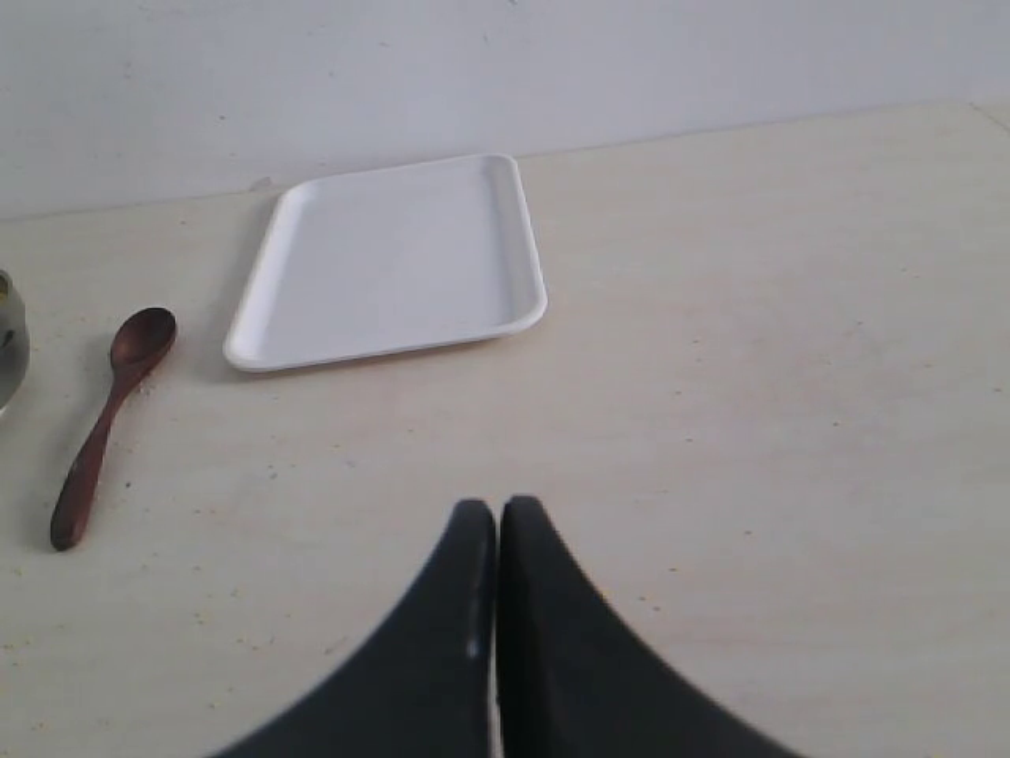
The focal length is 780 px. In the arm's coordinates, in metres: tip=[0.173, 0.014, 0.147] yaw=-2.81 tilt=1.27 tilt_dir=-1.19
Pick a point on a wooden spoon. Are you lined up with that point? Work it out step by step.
Wooden spoon: at (103, 428)
Spot straight below the gripper: below the picture
Error right in the picture ≈ -0.237 m
Error up in the picture ≈ 0.230 m
Picture right, in the arm's axes = (cos(yaw), sin(yaw)) = (cos(-2.81), sin(-2.81)) = (-0.946, -0.326)
Picture up, in the arm's axes = (-sin(yaw), cos(yaw)) = (0.326, -0.946)
Move = error right * picture right + error up * picture up = -0.237 * (-0.946, -0.326) + 0.230 * (0.326, -0.946) = (0.299, -0.140) m
Goal = tip + move = (0.173, 0.014) + (0.299, -0.140) = (0.472, -0.126) m
Length of the move = sqrt(0.299^2 + (-0.140)^2) = 0.330 m
Lined up (within 0.02 m)? 0.330 >= 0.02, so no
